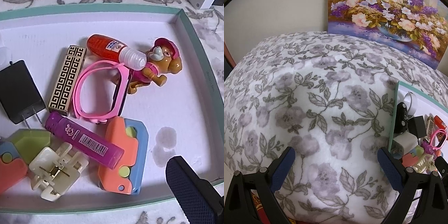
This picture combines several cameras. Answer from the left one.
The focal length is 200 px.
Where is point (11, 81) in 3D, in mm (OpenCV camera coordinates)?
(-97, -29, 178)

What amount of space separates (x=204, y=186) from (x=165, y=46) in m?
0.172

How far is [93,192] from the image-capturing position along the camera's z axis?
0.606 ft

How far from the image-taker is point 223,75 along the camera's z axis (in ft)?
0.858

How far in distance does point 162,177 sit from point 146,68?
11.3 centimetres

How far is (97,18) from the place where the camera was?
0.253 meters

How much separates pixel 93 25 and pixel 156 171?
196 mm

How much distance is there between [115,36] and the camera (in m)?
0.252

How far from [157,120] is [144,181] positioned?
67mm

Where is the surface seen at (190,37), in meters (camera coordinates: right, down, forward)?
(0.110, -0.099, 0.251)

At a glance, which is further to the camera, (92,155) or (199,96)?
(199,96)

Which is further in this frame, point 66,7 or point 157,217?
point 66,7

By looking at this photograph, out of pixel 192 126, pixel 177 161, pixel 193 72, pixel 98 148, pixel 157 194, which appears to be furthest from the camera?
pixel 193 72

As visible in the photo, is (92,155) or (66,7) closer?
(92,155)

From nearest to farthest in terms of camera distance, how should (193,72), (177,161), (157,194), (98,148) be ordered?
1. (177,161)
2. (98,148)
3. (157,194)
4. (193,72)

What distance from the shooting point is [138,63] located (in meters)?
0.188

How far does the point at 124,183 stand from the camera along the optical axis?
0.562 ft

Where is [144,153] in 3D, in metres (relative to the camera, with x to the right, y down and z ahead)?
(0.031, 0.039, 0.188)

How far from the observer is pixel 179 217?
188mm

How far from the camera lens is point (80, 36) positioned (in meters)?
0.244

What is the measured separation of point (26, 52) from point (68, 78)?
72 mm

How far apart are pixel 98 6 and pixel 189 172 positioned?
0.225 meters

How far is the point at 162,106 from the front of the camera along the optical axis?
0.226m
